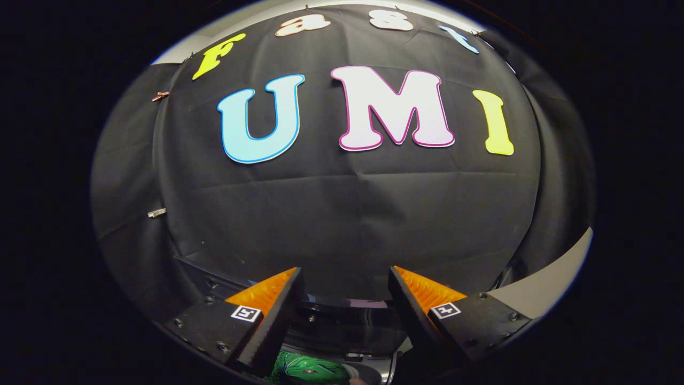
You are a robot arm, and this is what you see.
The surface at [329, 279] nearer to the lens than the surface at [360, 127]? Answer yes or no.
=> No.
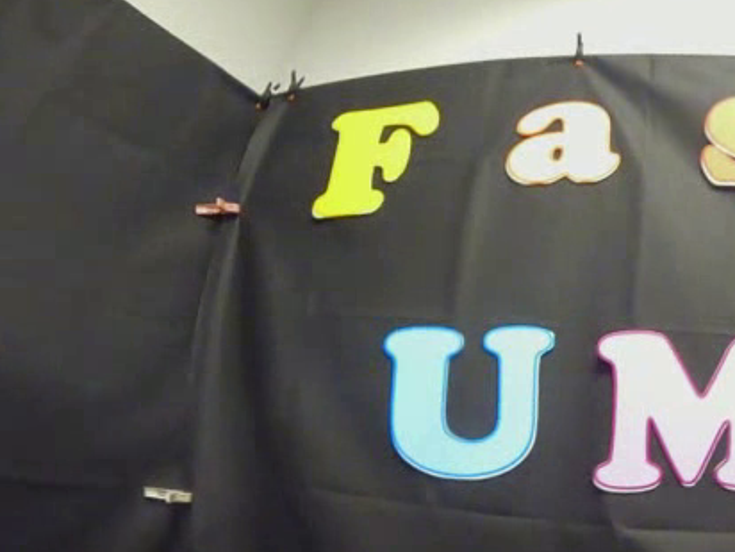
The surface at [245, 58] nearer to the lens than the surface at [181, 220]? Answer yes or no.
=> No.
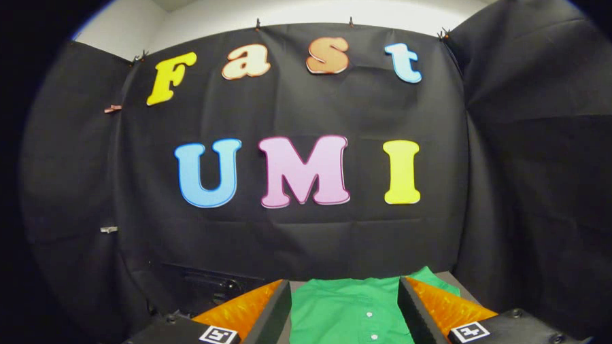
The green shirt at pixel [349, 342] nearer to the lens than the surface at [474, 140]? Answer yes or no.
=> Yes.
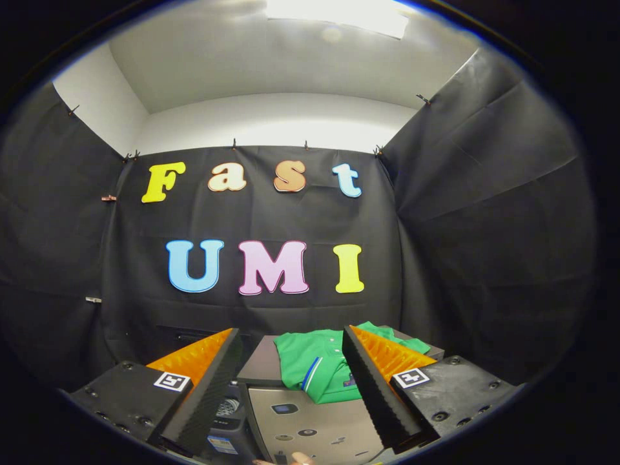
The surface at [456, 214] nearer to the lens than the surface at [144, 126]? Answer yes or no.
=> Yes.
